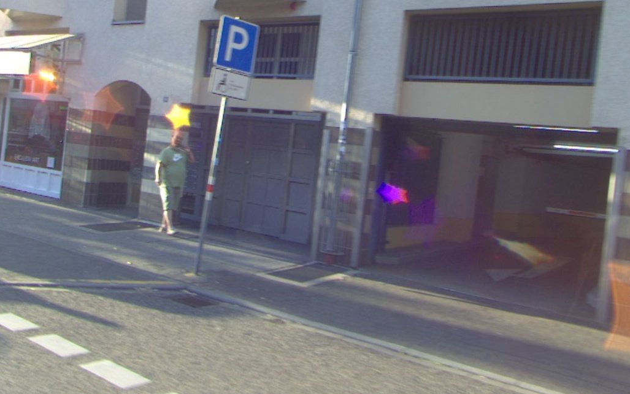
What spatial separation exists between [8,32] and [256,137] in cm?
730

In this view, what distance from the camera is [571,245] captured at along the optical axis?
16.8 metres

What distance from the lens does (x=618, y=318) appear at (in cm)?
759

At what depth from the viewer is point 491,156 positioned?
629 inches

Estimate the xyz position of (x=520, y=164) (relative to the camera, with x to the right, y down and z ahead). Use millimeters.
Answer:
(5550, -874, 17080)

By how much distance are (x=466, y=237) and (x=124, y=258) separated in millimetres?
7952

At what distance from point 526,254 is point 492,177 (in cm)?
237

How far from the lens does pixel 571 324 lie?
7.42 metres

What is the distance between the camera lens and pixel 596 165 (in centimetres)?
2015

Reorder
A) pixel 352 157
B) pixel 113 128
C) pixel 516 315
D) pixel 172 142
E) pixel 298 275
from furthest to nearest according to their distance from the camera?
1. pixel 113 128
2. pixel 172 142
3. pixel 352 157
4. pixel 298 275
5. pixel 516 315

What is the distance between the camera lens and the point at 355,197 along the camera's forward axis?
9315 mm

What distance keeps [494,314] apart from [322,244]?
2879 mm

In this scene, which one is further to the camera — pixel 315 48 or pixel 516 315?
pixel 315 48

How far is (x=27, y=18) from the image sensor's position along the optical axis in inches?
533

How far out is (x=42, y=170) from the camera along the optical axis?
1371cm

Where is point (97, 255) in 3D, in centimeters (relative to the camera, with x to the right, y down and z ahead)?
(-303, 78, 820)

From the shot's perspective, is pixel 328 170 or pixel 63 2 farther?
pixel 63 2

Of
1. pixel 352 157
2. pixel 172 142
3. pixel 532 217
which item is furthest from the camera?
pixel 532 217

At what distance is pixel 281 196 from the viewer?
11.7 m

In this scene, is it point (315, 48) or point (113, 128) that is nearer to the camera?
point (315, 48)

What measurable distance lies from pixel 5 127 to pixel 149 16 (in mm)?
5584

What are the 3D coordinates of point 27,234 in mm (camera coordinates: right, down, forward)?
(-4485, 559, 9089)

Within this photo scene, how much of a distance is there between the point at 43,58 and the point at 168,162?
15.4 feet
